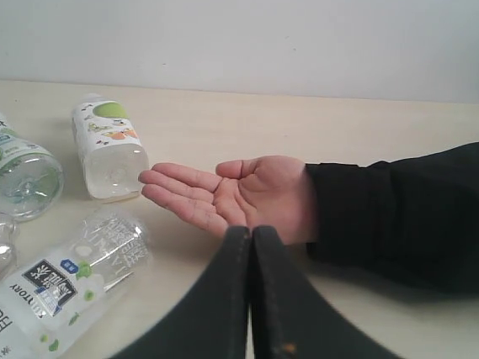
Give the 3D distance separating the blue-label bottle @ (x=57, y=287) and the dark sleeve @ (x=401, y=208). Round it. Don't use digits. ten inches
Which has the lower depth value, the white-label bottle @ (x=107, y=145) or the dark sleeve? the dark sleeve
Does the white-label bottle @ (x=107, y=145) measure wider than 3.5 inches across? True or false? false
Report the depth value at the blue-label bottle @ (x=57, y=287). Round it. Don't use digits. eleven inches
